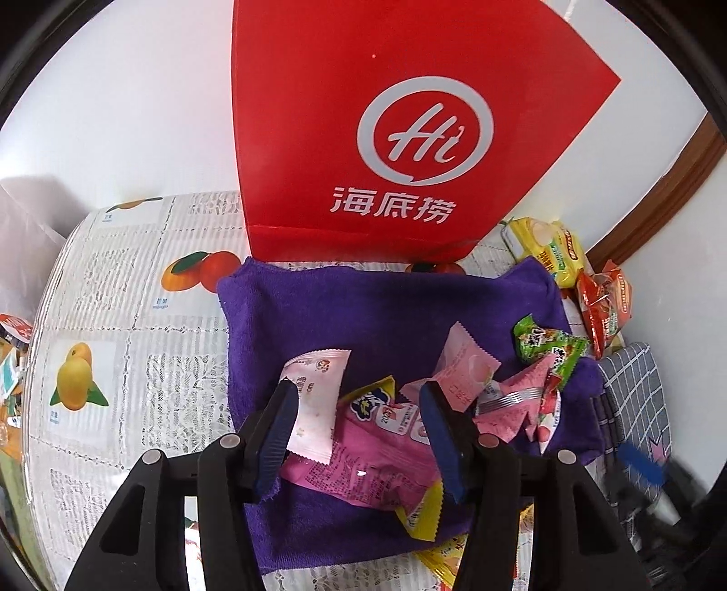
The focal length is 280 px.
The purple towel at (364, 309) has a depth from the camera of 23.0 cm.
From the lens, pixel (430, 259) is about 27.9 cm away.
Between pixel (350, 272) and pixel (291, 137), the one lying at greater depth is pixel (350, 272).
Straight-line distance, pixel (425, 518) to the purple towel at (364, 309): 16.6 cm.
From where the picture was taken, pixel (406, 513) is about 13.5 cm away.
